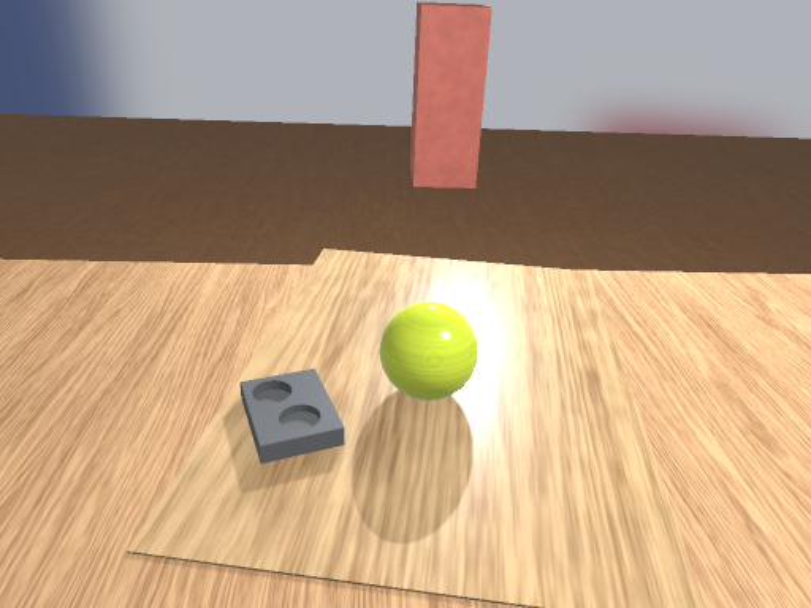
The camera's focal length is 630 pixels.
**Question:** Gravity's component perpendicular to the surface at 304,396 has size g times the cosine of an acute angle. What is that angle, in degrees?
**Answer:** 1 deg

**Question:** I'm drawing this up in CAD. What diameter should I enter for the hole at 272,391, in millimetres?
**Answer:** 26 millimetres

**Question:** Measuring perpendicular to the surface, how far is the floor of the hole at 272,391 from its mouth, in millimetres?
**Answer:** 7 millimetres

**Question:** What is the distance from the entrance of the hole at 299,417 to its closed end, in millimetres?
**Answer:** 6 millimetres

